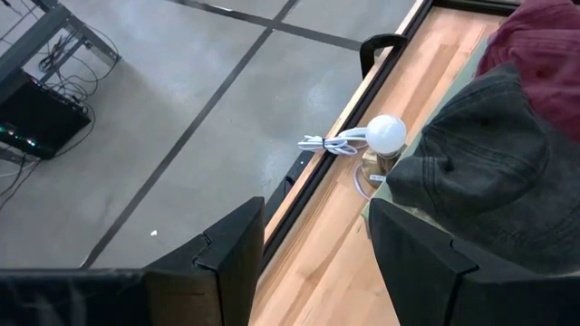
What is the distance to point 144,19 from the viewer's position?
2631 millimetres

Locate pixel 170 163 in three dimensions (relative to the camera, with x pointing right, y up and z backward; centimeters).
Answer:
(-75.6, 1.5, -182.7)

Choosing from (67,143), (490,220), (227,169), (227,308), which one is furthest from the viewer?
(67,143)

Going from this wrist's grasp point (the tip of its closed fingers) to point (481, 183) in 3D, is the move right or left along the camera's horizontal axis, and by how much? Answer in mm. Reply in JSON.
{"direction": "right", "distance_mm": 176}

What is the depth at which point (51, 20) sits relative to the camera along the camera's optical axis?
1.966 m

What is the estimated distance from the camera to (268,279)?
0.515m

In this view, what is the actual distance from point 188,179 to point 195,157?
0.149m

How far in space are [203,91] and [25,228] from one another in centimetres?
153.3

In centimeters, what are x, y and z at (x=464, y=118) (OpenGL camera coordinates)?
(19.4, 5.4, -32.7)

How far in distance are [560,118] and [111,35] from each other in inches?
128.64

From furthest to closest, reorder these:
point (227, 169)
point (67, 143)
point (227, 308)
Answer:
point (67, 143) > point (227, 169) > point (227, 308)

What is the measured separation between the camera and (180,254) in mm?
65

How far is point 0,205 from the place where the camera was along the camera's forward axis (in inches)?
85.30

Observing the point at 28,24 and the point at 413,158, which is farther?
the point at 28,24

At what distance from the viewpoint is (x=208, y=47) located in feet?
7.221

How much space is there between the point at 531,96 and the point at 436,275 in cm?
35.4

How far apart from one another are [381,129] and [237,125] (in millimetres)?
1453

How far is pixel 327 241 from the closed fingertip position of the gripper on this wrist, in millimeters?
423

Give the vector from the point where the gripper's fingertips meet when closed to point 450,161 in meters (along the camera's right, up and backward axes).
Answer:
(0.166, 0.024, -0.214)

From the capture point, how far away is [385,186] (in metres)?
0.369

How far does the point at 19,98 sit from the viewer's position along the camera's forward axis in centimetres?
187.6

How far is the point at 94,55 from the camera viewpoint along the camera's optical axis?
97.13 inches

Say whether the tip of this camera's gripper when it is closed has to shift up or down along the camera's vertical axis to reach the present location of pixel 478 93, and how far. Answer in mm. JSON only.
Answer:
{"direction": "up", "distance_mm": 96}

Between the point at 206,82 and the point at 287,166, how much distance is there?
0.959 metres

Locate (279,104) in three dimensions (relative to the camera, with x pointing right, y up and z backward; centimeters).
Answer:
(-7.4, 36.4, -174.8)

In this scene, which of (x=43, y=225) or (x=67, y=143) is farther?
(x=67, y=143)

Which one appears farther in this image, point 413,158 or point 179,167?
point 179,167
